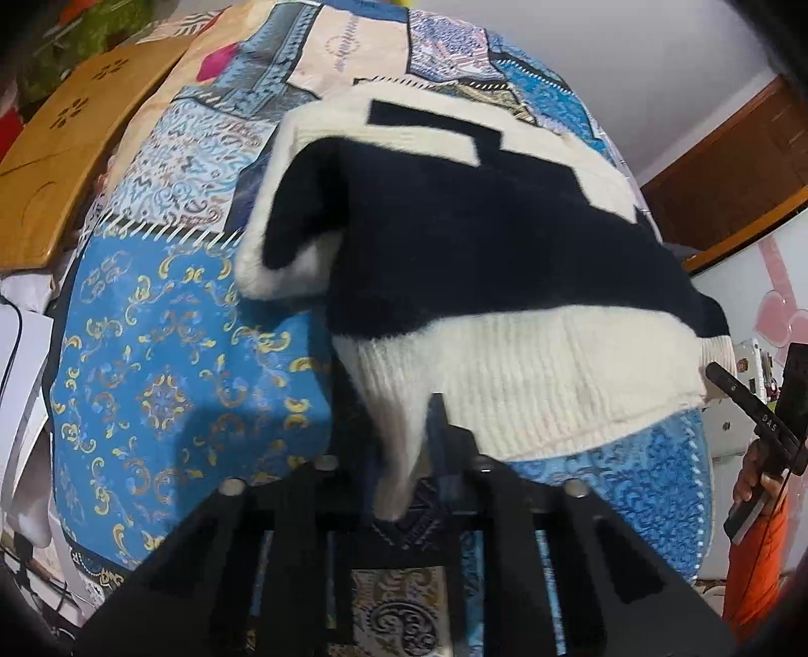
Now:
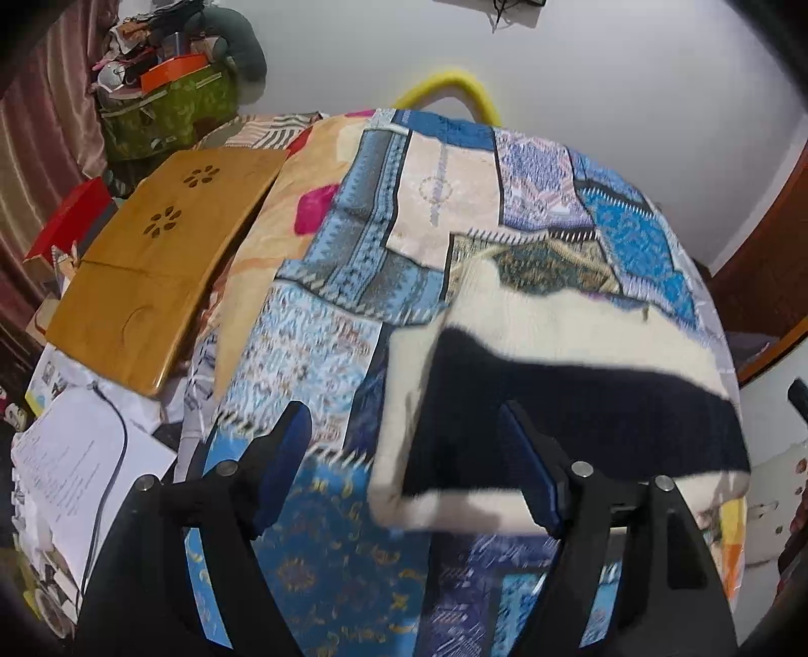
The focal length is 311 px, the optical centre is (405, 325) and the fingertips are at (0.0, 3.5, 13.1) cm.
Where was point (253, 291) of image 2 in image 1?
[150, 122]
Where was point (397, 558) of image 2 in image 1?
[287, 343]
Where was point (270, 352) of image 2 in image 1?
[157, 149]
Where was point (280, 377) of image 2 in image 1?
[162, 168]
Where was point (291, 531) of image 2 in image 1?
[159, 338]
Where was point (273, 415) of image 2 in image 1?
[151, 207]
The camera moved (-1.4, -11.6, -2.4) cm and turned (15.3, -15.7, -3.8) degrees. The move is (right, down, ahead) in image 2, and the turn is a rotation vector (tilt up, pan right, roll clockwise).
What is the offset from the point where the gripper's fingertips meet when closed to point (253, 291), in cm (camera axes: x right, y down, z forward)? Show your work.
Match in image 1: (150, 122)
Lens distortion: too large to triangulate
Estimated depth ≈ 30.8 cm
Right of the camera ≈ -16.5 cm
Down from the camera ≈ -3.7 cm
Offset = (right, down, depth) - fingertips = (-16.5, -3.7, 30.8) - (0.0, 3.5, 13.1) = (-16.5, -7.2, 17.7) cm
Is that point where the fingertips would close? no
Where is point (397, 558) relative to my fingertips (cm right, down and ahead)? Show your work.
Match in image 1: (287, 343)
Lens distortion: too large to triangulate
Estimated depth ≈ 16.9 cm
Right of the camera ≈ -0.5 cm
Down from the camera ≈ 15.9 cm
Offset = (right, down, depth) - fingertips = (-0.5, 15.9, 16.9) - (0.0, 3.5, 13.1) = (-0.5, 12.4, 3.8) cm
Is that point where the fingertips would close? no
